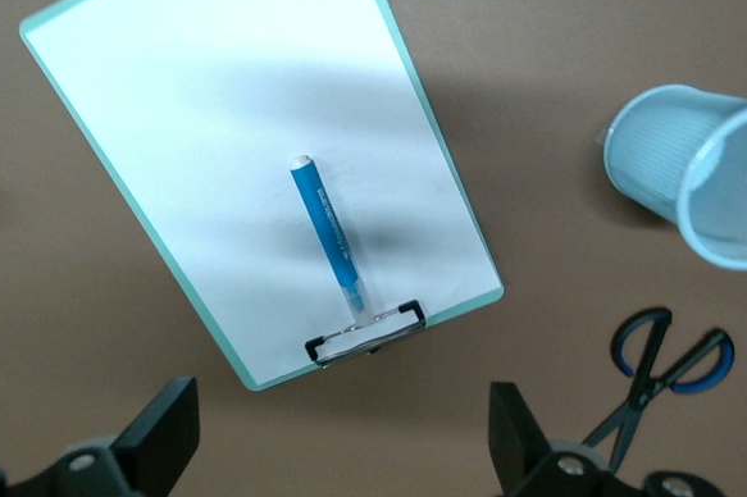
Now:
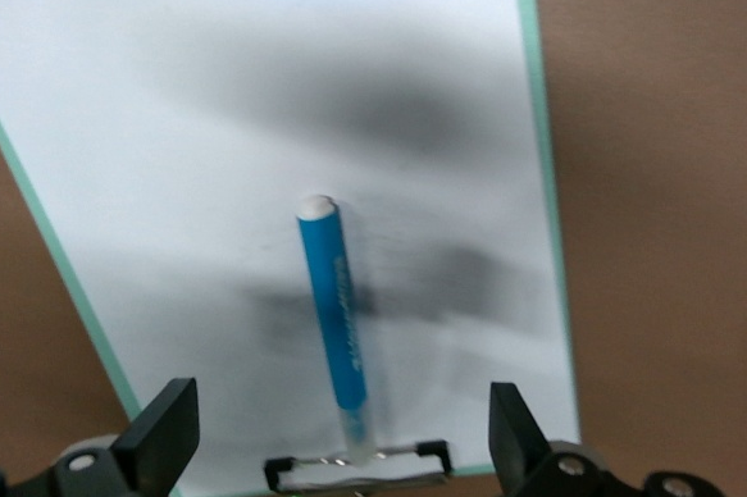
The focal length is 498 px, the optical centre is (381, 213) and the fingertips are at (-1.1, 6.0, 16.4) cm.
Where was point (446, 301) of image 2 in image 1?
[392, 205]
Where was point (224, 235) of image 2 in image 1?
[250, 193]
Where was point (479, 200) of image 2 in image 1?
[395, 141]
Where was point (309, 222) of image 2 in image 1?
[297, 170]
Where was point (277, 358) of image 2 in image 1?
[297, 264]
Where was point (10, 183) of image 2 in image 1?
[114, 190]
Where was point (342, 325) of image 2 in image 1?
[332, 232]
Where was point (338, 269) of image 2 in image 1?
[321, 196]
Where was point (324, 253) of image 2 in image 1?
[310, 187]
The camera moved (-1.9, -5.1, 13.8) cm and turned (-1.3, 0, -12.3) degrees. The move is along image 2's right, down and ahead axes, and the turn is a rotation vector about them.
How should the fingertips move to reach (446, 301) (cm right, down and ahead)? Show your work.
Same point in image 1: (392, 205)
Lens distortion: small
With the camera's turn undone = (392, 205) rotated by (1.3, 0, 12.3) degrees = (395, 196)
Shift in y = 196 − 301 = -105 px
Pixels from centre = 196 − 213 = -17 px
Depth = (focal length × move down − pixels from centre × move ahead) ÷ shift = (498 × (-5.1) − (-17) × 13.8) ÷ (-105) = (-2539.8 − (-234.6)) ÷ (-105) = -2305.2 ÷ (-105) = 22.0 cm
Right of the camera = (x − centre x) × depth ÷ focal length = (446 − 381) × 22.0 ÷ 498 = 2.9 cm
Down from the camera = (y − centre y) × depth ÷ focal length = (301 − 213) × 22.0 ÷ 498 = 3.9 cm
Offset = (right, down, depth) − fingertips = (2.9, 3.9, 22.0) − (-1.1, 6.0, 16.4) = (4.0, -2.1, 5.6) cm
Between the fingers? no
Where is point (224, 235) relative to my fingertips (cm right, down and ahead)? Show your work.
Same point in image 1: (250, 193)
Lens distortion: small
With the camera's turn undone = (250, 193) rotated by (1.3, 0, 12.3) degrees = (258, 154)
Shift in y = 154 − 235 = -81 px
Pixels from centre = 154 − 213 = -59 px
Depth = (focal length × move down − pixels from centre × move ahead) ÷ shift = (498 × (-5.1) − (-59) × 13.8) ÷ (-81) = (-2539.8 − (-814.2)) ÷ (-81) = -1725.6 ÷ (-81) = 21.3 cm
Right of the camera = (x − centre x) × depth ÷ focal length = (224 − 381) × 21.3 ÷ 498 = -6.7 cm
Down from the camera = (y − centre y) × depth ÷ focal length = (235 − 213) × 21.3 ÷ 498 = 0.9 cm
Offset = (right, down, depth) − fingertips = (-6.7, 0.9, 21.3) − (-1.1, 6.0, 16.4) = (-5.6, -5.1, 4.9) cm
Between the fingers? no
